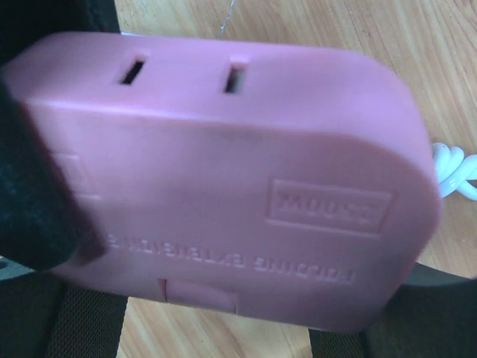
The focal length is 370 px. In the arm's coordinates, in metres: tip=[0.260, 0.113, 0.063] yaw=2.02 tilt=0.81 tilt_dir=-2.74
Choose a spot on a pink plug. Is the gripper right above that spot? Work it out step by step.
Pink plug: pixel (241, 154)
Where the gripper would land: (217, 200)
Offset right in the image ≈ 0.001 m
Offset up in the image ≈ 0.026 m
Image right, in the arm's axes = (cos(yaw), sin(yaw)) = (cos(2.02), sin(2.02)) = (-0.434, 0.901)
Image up, in the arm's axes = (-sin(yaw), cos(yaw)) = (-0.901, -0.434)
Move = offset right × image right + offset up × image up = 0.001 × (-0.434, 0.901) + 0.026 × (-0.901, -0.434) = (-0.024, -0.010) m
Goal = tip + move = (0.260, 0.113) + (-0.024, -0.010) = (0.236, 0.103) m
Length of the move = √((-0.024)² + (-0.010)²) = 0.026 m
Lined up (within 0.02 m)? 0.026 ≥ 0.02, so no
